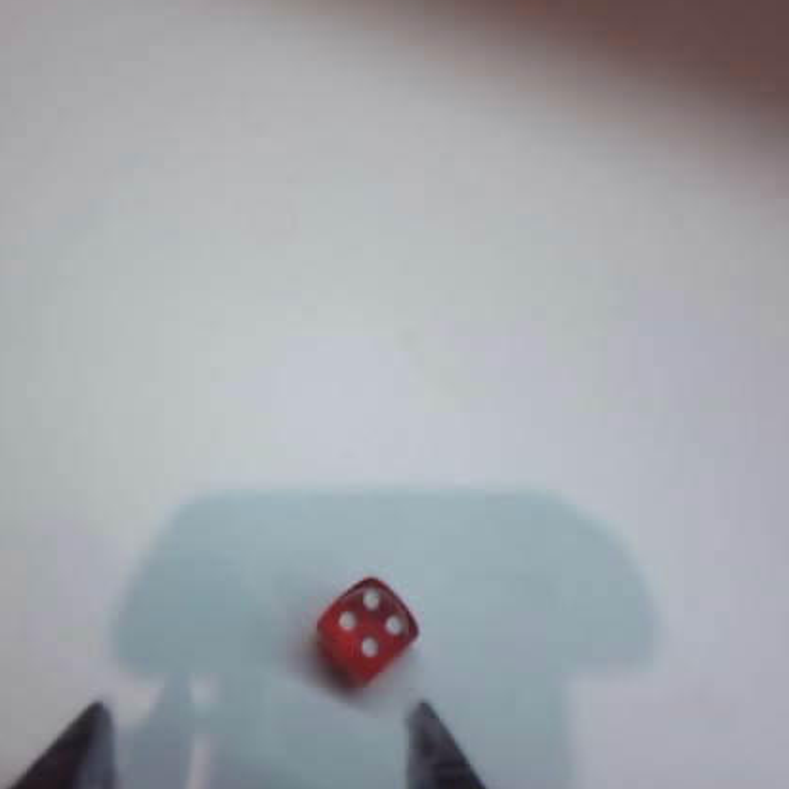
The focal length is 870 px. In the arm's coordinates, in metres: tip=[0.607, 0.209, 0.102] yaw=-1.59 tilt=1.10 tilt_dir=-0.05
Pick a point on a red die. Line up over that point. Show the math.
Red die: pixel (367, 625)
Going straight down, the gripper lands at: (270, 758)
Offset right in the picture: about 0.014 m
Offset up in the picture: about 0.016 m
Picture right, in the arm's axes = (cos(yaw), sin(yaw)) = (cos(-1.59), sin(-1.59)) = (-0.019, -1.000)
Picture up, in the arm's axes = (-sin(yaw), cos(yaw)) = (1.000, -0.019)
Move = offset right * picture right + offset up * picture up = 0.014 * (-0.019, -1.000) + 0.016 * (1.000, -0.019) = (0.016, -0.014) m
Goal = tip + move = (0.607, 0.209) + (0.016, -0.014) = (0.623, 0.195) m
Distance to move = sqrt(0.016^2 + (-0.014)^2) = 0.021 m
Lined up before the move (within 0.02 m)? 0.021 >= 0.02, so no
